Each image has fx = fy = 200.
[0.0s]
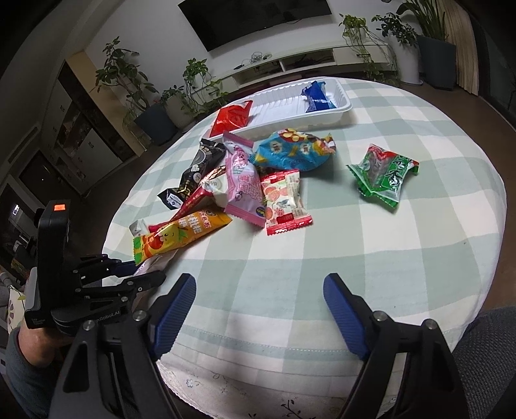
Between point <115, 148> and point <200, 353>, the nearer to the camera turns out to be point <200, 353>.
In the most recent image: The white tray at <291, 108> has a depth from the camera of 33.2 cm.
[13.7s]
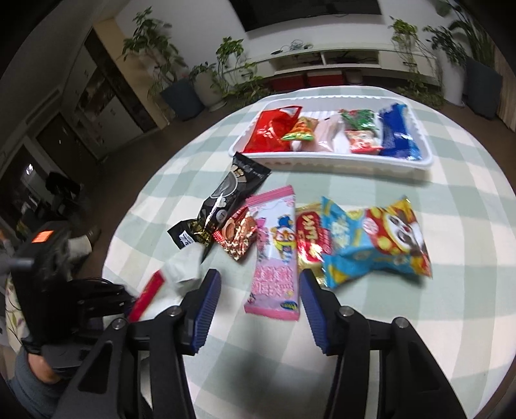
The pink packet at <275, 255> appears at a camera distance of 15.7 cm.
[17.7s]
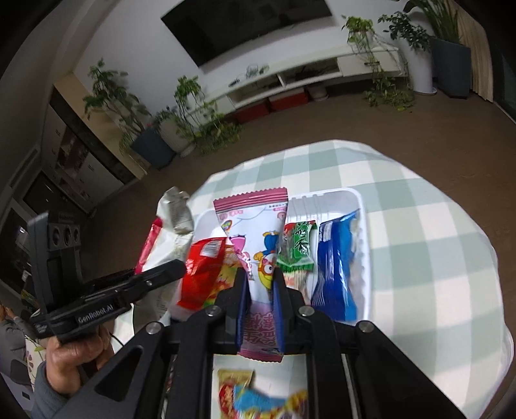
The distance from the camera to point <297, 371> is 15.6 cm.
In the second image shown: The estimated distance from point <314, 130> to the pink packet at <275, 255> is 19.2 cm.
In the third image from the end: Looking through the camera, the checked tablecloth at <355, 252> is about 14.0 cm away.
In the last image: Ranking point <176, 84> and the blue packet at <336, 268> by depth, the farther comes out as point <176, 84>.
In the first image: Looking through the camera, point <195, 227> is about 20.1 cm away.
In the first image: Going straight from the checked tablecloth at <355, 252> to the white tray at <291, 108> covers 31.1 cm.
